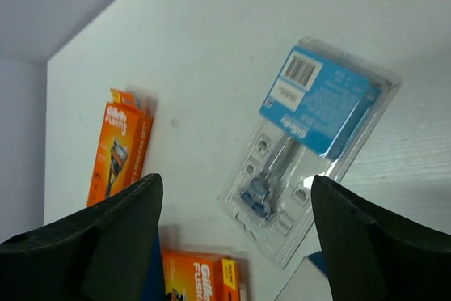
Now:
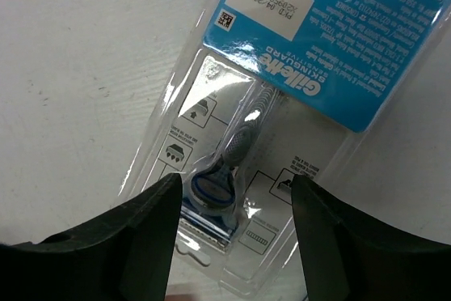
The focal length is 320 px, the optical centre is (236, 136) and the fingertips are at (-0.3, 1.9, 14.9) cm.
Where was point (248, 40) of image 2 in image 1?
[277, 112]
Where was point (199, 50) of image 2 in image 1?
[259, 117]
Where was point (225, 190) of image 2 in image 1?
[265, 188]
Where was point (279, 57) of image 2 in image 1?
[289, 119]
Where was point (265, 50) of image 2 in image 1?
[283, 116]
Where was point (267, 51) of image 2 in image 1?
[284, 116]
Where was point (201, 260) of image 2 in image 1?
[255, 236]
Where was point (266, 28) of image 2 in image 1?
[284, 106]
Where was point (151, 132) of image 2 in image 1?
[241, 158]
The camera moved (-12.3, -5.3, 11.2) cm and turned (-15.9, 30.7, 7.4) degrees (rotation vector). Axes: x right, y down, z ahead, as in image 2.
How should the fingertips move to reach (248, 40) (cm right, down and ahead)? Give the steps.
Match in image 1: (277, 112)
Lens distortion: small
Corrected for the turn = (277, 112) rotated by (15.9, -30.7, -7.4) degrees = (83, 16)
Parallax in x = 83 - 248 = -165 px
Pixels from centre = 83 - 236 = -153 px
Depth = (focal length * move right - pixels from centre * move ahead) / parallax = (320 * (-12.3) - (-153) * 11.2) / (-165) = (-3936 - (-1713.6)) / (-165) = -2222.4 / (-165) = 13.5 cm
Right of the camera = (x - centre x) * depth / focal length = (248 - 236) * 13.5 / 320 = 0.5 cm
Down from the camera = (y - centre y) * depth / focal length = (40 - 136) * 13.5 / 320 = -4.0 cm
From the fingertips = (right, down, depth) - fingertips = (0.5, -4.0, 13.5) - (-0.3, 1.9, 14.9) = (0.8, -5.9, -1.4) cm
Would closing now pinch that exact spot? no
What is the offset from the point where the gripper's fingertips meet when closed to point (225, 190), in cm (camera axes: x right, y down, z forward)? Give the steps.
Match in image 1: (265, 188)
Lens distortion: small
Corrected for the turn = (265, 188) rotated by (15.9, -30.7, -7.4) degrees = (84, 105)
Parallax in x = 84 - 225 = -141 px
Pixels from centre = 84 - 236 = -152 px
Depth = (focal length * move right - pixels from centre * move ahead) / parallax = (320 * (-12.3) - (-152) * 11.2) / (-141) = (-3936 - (-1702.4)) / (-141) = -2233.6 / (-141) = 15.8 cm
Right of the camera = (x - centre x) * depth / focal length = (225 - 236) * 15.8 / 320 = -0.5 cm
Down from the camera = (y - centre y) * depth / focal length = (190 - 136) * 15.8 / 320 = 2.7 cm
From the fingertips = (right, down, depth) - fingertips = (-0.5, 2.7, 15.8) - (-0.3, 1.9, 14.9) = (-0.2, 0.8, 0.9) cm
Would closing now pinch that exact spot? maybe
